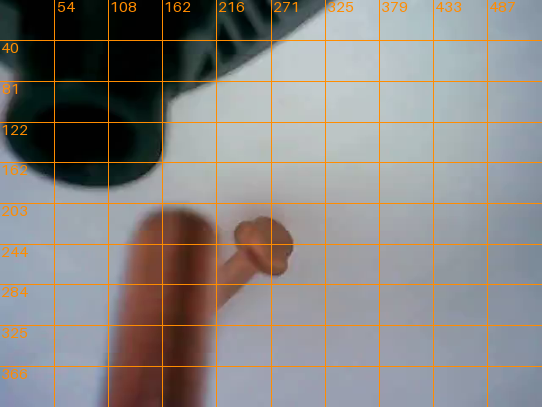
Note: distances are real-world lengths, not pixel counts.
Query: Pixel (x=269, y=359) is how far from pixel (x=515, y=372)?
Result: 123 millimeters
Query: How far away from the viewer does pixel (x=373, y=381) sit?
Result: 193 millimeters
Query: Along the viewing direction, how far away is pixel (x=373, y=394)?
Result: 191 millimeters
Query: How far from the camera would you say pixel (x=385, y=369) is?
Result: 196 millimeters
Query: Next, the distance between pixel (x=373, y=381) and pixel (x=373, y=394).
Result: 6 millimeters
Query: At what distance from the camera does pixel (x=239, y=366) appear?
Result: 201 millimeters
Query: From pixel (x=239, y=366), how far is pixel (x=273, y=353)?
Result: 19 millimeters
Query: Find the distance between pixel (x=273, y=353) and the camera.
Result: 203 millimeters
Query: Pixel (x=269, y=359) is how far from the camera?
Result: 202 millimeters
